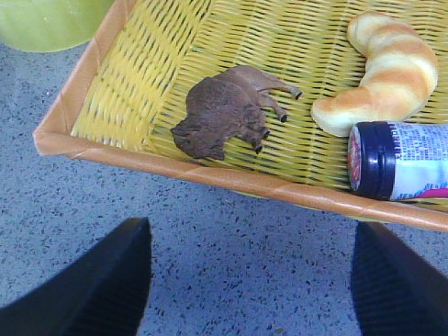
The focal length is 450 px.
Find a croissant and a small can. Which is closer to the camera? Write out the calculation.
Croissant: at (380, 74), depth ≈ 30.1 cm
Small can: at (426, 162), depth ≈ 25.5 cm
Depths: 25.5 < 30.1
Answer: small can
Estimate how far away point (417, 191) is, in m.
0.258
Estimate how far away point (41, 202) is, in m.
0.292
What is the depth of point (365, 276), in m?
0.106
